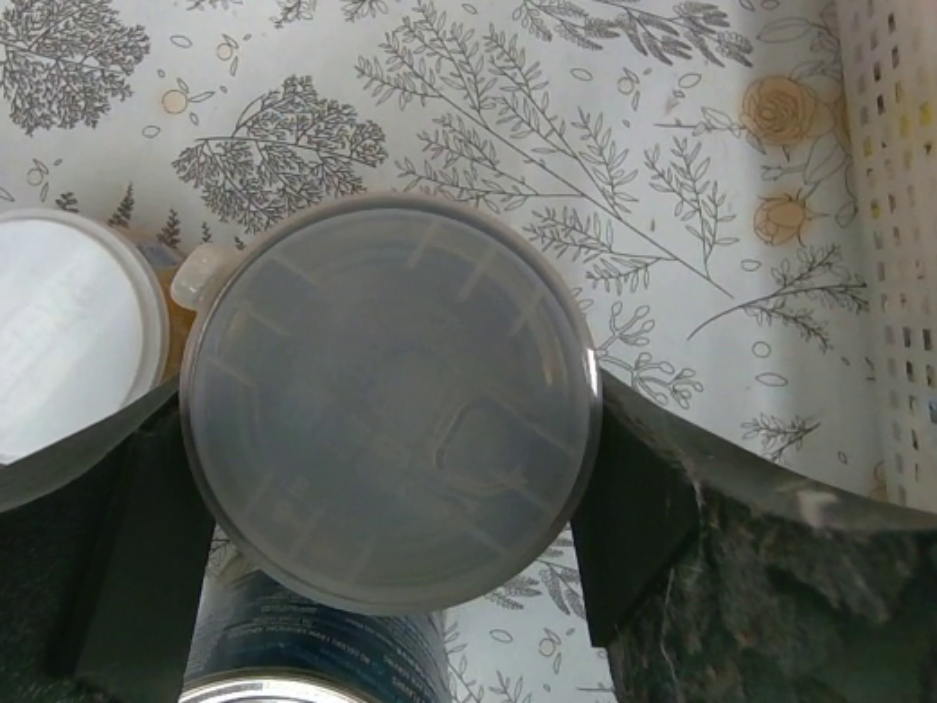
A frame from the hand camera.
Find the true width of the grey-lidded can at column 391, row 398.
2.6 in
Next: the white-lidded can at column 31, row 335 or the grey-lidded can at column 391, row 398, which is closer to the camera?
the grey-lidded can
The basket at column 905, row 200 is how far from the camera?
8.2 in
